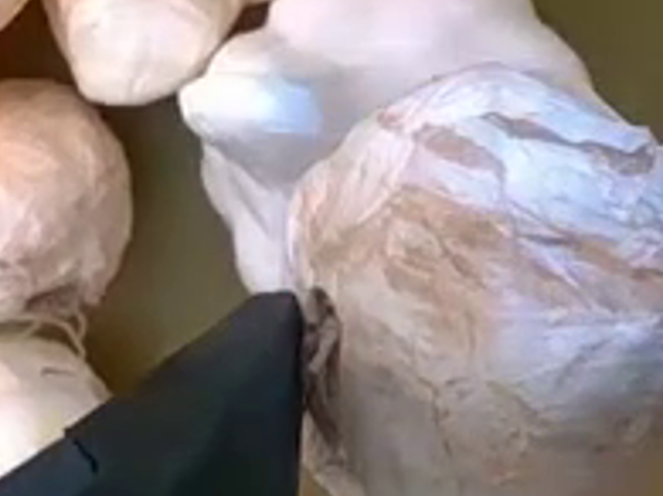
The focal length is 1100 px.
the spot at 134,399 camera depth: 3 inches
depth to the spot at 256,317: 4 inches
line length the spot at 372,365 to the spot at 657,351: 1 inch
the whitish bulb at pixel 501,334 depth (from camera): 4 inches
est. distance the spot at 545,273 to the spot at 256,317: 1 inch
